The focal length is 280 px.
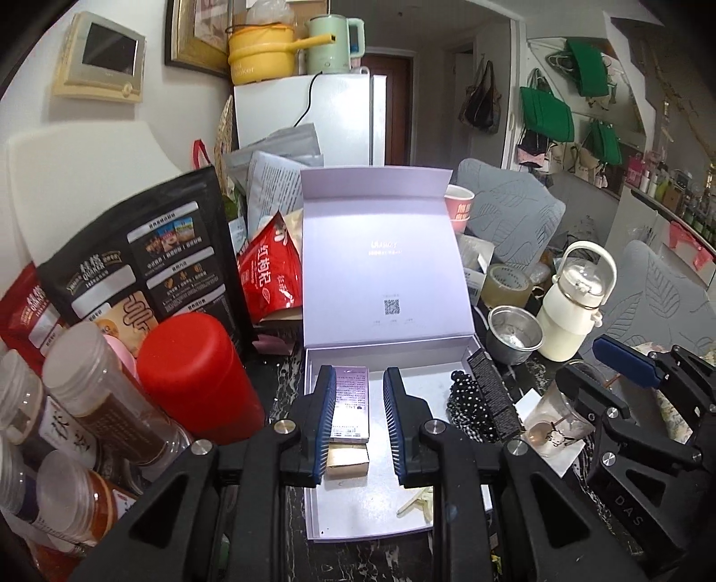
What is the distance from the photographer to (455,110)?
2.157 m

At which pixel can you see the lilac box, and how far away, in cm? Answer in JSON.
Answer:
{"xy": [313, 514], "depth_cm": 19.7}

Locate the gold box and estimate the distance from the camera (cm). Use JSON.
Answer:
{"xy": [347, 461], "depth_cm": 23.4}

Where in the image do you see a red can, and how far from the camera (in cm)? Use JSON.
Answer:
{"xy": [196, 376], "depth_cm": 18.8}

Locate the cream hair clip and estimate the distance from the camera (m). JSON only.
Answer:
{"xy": [415, 501], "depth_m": 0.222}

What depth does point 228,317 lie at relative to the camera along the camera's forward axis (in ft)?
1.021

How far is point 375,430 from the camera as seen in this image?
298 mm

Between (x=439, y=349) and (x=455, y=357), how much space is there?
3.7 centimetres

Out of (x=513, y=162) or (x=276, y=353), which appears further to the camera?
(x=513, y=162)

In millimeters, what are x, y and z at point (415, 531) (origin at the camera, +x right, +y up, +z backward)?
(53, -208, -182)

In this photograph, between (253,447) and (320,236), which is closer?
(253,447)

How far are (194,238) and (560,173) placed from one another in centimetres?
236.6

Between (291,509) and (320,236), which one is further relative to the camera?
(320,236)

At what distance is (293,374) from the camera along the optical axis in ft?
1.196

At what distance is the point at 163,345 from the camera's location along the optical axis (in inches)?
7.83

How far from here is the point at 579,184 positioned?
1472mm

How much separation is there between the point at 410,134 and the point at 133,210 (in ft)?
12.521

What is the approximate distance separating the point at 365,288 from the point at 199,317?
20.2 cm

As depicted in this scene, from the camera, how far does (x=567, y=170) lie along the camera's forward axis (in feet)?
5.001

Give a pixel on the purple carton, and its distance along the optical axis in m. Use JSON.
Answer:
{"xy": [351, 408], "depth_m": 0.265}

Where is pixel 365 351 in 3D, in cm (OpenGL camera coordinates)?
(1.1, -5.9, -33.6)

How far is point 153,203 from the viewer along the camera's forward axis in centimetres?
20.9
